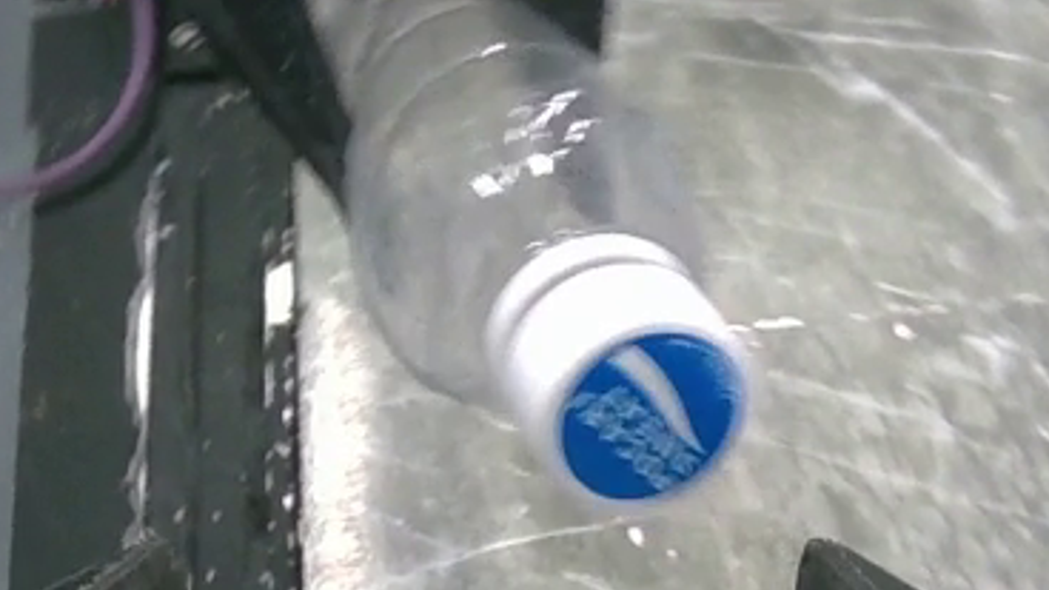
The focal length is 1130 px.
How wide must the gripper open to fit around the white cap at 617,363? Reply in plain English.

Probably around 0.029 meters.

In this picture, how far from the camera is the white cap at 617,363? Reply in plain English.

Somewhere near 0.138 meters.

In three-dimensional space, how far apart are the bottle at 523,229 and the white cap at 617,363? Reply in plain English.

Around 0.036 meters.

